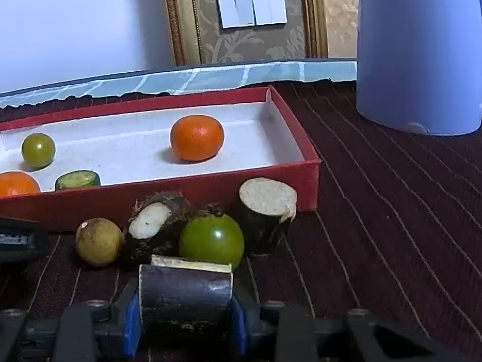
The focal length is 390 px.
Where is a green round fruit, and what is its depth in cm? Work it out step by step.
Position in the image: (37, 145)
Edge pixels: (38, 133), (38, 168)
Size in the image = 168 - 133 = 35 px
Actual size ≈ 3.3 cm
Depth = focal length × actual size / size in the image = 390 × 3.3 / 35 = 36.8 cm
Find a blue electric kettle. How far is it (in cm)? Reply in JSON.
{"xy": [428, 64], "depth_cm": 28.4}
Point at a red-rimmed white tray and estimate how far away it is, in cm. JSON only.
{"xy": [121, 141], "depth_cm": 37.9}
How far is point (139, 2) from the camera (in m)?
0.944
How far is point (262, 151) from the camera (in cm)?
31.2
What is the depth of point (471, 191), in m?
0.210
